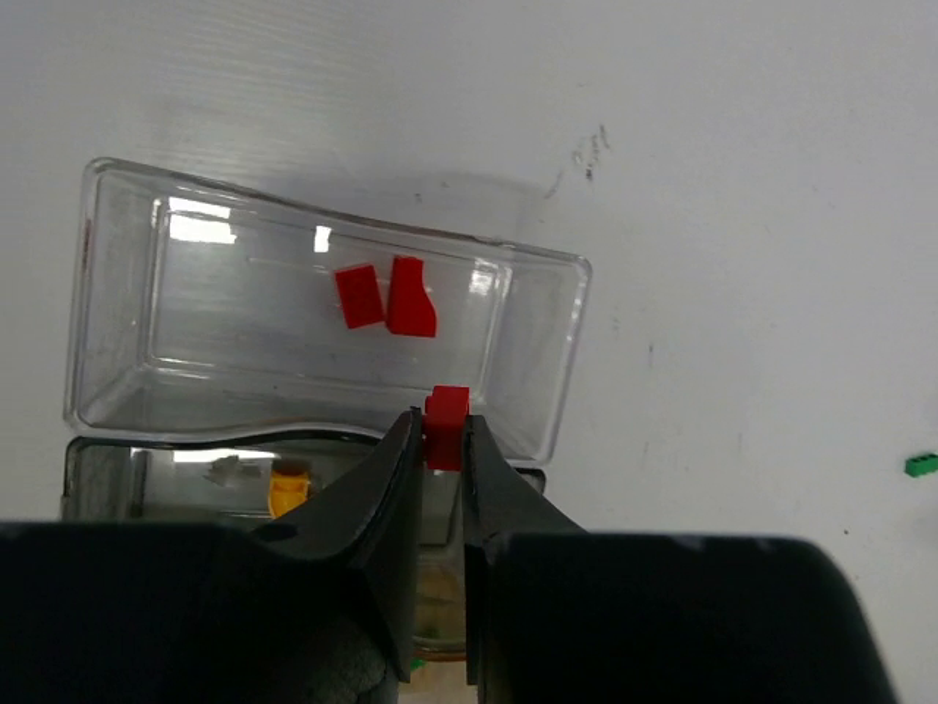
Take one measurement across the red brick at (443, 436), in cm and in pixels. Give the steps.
True size ≈ 2.1 cm
Edge pixels: (439, 469), (450, 386)
Size in the image = √((450 − 439)² + (469 − 386)²) = 84 px
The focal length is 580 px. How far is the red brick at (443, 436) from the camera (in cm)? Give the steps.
Distance from the camera = focal length × true size ÷ size in the image = 580 × 2.1 ÷ 84 = 14.5 cm
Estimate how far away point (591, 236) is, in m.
0.27
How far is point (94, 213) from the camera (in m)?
0.17
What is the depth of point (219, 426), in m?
0.24
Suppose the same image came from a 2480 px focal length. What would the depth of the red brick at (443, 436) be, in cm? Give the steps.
Distance from the camera = focal length × true size ÷ size in the image = 2480 × 2.1 ÷ 84 = 62.0 cm
